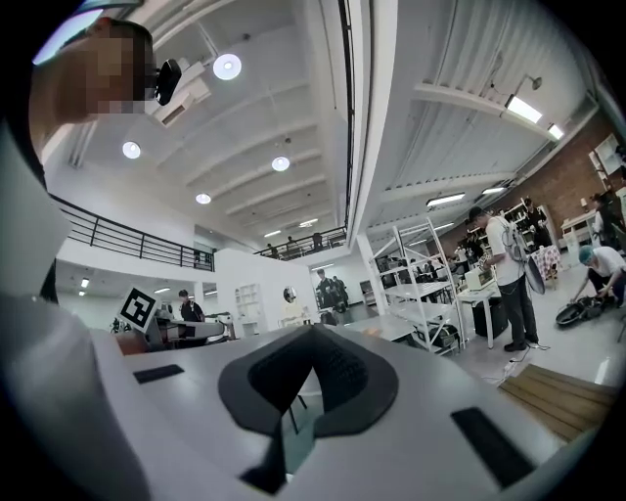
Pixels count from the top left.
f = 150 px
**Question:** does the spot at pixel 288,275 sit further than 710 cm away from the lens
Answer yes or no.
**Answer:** No.

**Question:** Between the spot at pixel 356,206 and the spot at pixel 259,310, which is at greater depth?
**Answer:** spot at pixel 259,310

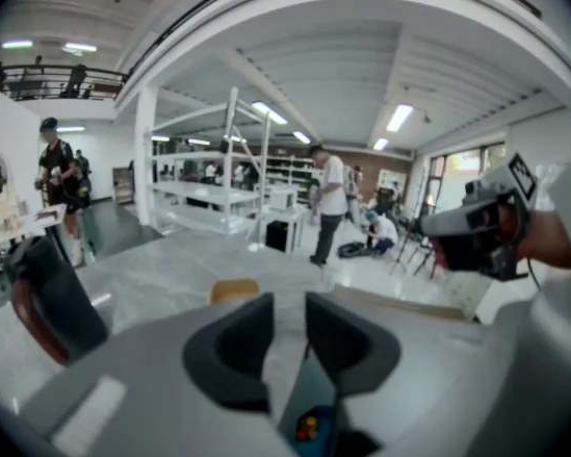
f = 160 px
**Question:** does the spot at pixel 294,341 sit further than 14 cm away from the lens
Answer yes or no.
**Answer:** Yes.

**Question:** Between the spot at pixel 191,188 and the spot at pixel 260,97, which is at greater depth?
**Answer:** spot at pixel 260,97

